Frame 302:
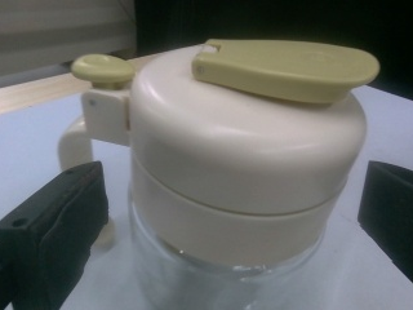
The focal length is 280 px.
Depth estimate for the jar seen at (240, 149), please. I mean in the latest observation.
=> 2.8 in.
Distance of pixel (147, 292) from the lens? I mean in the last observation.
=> 5.8 in.
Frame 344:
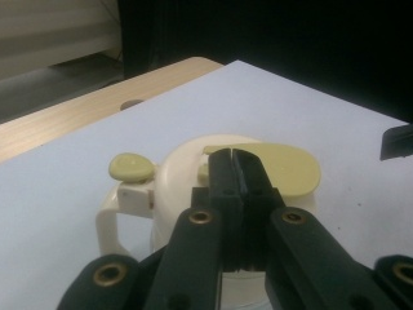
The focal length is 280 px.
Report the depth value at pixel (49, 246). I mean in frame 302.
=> 2.4 in.
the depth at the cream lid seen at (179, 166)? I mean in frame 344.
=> 5.3 in.
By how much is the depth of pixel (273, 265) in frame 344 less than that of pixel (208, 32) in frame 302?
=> 42.4 in.
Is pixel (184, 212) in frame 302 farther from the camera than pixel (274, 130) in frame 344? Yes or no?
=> No.
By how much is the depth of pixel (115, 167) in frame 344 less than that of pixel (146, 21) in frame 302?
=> 50.7 in.
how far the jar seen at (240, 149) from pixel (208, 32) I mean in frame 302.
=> 46.8 in.
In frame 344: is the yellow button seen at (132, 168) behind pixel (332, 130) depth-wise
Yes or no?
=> No.
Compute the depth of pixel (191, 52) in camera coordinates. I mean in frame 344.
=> 42.0 in.
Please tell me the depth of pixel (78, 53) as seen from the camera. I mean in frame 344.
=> 58.8 in.
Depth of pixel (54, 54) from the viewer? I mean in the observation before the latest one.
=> 53.3 in.
